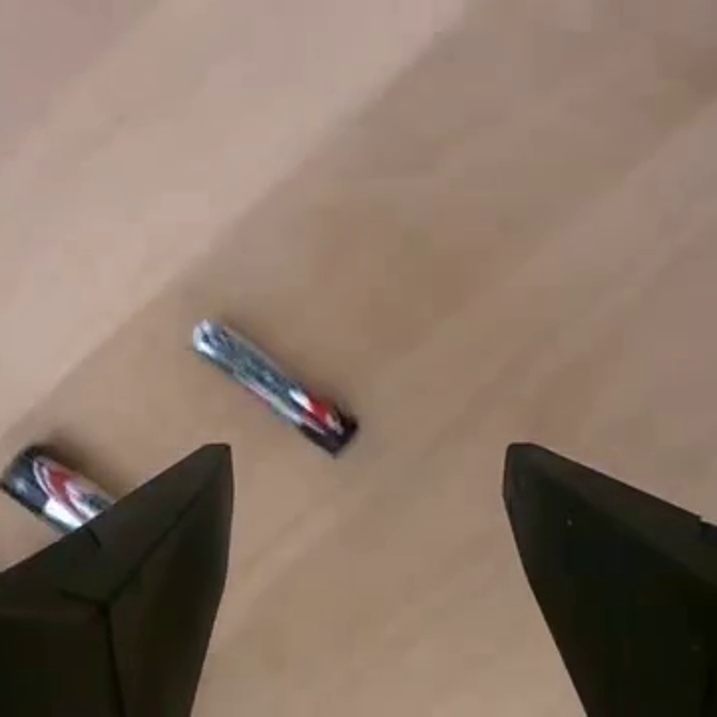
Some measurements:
**The silvery battery located at column 40, row 484 is on the left or the right of the end effector?**
Left

**From the camera's perspective on the wrist, up or down to point at the silvery battery located at column 40, row 484?**
Down

